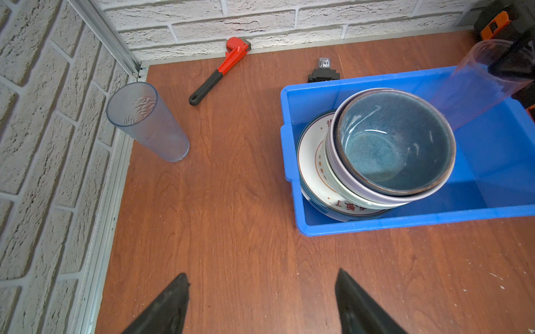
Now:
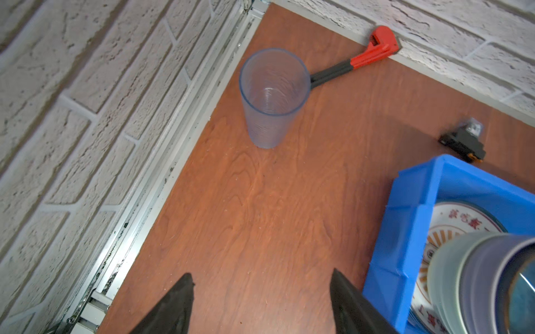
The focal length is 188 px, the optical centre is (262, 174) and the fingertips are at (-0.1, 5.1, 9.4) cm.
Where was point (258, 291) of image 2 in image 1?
[214, 271]
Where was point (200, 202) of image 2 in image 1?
[142, 228]
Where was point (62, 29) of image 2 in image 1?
out of view
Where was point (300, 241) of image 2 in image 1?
[234, 211]
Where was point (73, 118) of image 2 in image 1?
out of view
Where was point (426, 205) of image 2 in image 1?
[284, 124]
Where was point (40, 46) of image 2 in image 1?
out of view
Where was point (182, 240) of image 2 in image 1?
[136, 266]
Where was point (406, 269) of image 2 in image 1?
[288, 173]
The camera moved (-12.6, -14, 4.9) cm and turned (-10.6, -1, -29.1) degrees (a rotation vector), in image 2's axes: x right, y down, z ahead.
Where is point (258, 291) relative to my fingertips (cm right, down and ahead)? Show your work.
Same point in image 1: (214, 271)
Lens distortion: small
Corrected for the turn = (214, 271) rotated by (10.6, 1, 29.1) degrees = (190, 200)
Disparity in y = 200 - 291 = -91 px
Pixels from centre = 200 - 174 = 26 px
Depth = (focal length * move down - pixels from centre * move ahead) / disparity = (188 * (-14) - 26 * 4.9) / (-91) = (-2632 - 127.4) / (-91) = -2759.4 / (-91) = 30.3 cm
Right of the camera ~ -0.7 cm
Down from the camera ~ 17.7 cm
From the fingertips = (right, down, depth) - fingertips = (-0.7, 17.7, 30.3) - (-0.1, 5.1, 9.4) = (-0.6, 12.6, 20.9) cm
Would closing now pinch that exact spot? no
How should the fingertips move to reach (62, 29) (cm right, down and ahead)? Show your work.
Same point in image 1: out of view, so can't triangulate
Estimated depth ~ 17.0 cm
Right of the camera ~ -18.1 cm
Down from the camera ~ -12.3 cm
From the fingertips = (right, down, depth) - fingertips = (-18.1, -12.3, 17.0) - (-0.1, 5.1, 9.4) = (-18.0, -17.4, 7.6) cm
Would closing now pinch that exact spot? no
